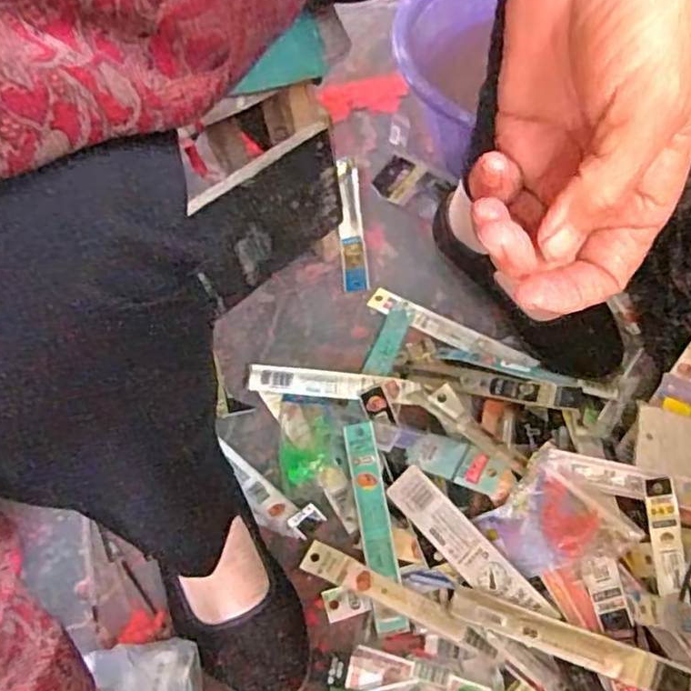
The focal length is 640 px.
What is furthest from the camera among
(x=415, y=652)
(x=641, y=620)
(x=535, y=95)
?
(x=415, y=652)

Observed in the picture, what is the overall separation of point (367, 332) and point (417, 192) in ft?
0.584

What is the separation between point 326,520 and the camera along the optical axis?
0.538m

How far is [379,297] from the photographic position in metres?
0.654

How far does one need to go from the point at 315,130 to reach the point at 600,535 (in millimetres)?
391

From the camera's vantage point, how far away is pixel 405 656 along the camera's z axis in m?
0.470

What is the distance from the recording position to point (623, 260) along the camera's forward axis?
22.3cm

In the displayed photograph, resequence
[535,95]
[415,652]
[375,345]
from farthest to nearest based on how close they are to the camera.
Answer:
1. [375,345]
2. [415,652]
3. [535,95]

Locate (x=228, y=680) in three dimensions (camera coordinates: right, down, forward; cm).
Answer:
(-8.7, 25.2, 45.9)

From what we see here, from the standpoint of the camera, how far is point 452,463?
0.513 m

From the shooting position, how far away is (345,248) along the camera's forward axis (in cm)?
69.0

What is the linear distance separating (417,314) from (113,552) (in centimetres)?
34.7

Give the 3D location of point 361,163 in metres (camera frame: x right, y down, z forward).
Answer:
(0.024, -0.191, 0.749)

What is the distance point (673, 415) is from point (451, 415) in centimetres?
18.5

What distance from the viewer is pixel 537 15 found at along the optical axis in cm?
21.6

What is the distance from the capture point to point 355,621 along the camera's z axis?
19.16 inches

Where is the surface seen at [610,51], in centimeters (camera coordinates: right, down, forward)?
(7.7, -8.2, 19.1)

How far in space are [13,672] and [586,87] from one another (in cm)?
30.3

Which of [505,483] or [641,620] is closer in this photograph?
[641,620]

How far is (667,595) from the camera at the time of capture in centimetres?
42.2

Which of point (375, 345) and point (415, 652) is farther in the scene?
point (375, 345)

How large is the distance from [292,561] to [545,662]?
0.220 meters
